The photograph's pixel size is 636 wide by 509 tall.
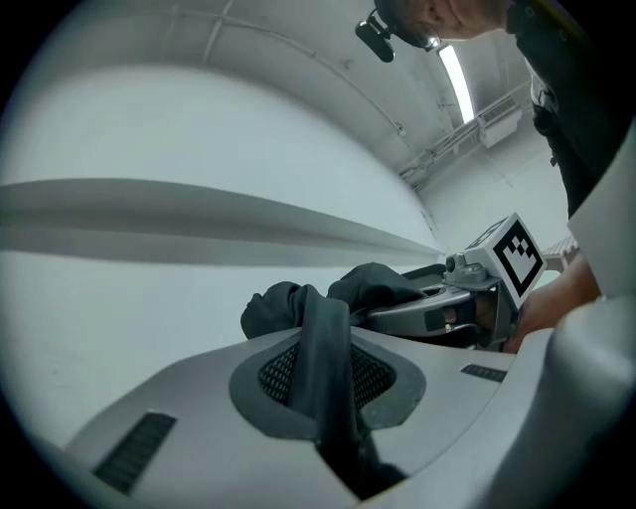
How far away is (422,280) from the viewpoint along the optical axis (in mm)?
353

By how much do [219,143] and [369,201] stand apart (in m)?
0.80

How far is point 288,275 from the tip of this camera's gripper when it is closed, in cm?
42.8

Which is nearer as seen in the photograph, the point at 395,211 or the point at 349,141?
the point at 395,211

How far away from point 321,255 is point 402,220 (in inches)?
36.01

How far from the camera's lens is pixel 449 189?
232.1 cm

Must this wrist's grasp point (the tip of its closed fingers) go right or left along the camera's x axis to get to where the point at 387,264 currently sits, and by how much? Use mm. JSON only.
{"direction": "right", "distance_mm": 468}

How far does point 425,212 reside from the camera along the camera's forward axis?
244.4 cm

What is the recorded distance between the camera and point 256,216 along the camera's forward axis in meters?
0.47

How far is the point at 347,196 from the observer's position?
0.70 meters

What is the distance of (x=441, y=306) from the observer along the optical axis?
0.12 metres

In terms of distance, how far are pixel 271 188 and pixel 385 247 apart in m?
0.92

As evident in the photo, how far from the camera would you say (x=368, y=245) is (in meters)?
0.94

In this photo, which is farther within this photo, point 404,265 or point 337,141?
point 404,265

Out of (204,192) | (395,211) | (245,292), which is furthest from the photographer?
(395,211)

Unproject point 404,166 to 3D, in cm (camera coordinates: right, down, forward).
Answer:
(150.0, -152.7, 219.0)

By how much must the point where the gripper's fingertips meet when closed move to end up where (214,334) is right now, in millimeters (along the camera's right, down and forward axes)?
(-280, 157, 206)

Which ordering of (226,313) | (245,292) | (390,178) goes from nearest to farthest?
(226,313), (245,292), (390,178)

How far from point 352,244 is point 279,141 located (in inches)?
25.05

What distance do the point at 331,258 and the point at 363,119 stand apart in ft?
6.09

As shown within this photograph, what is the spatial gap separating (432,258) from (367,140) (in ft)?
6.45

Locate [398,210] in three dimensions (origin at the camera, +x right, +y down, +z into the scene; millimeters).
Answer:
(708, -387, 1208)

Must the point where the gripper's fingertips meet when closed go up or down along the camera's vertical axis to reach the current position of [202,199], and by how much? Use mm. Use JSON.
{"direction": "up", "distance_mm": 201}

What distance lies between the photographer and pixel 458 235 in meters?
2.34

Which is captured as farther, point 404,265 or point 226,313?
point 404,265

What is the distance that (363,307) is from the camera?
0.14 m

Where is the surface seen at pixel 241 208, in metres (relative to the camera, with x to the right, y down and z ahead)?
(-0.232, -0.138, 0.413)
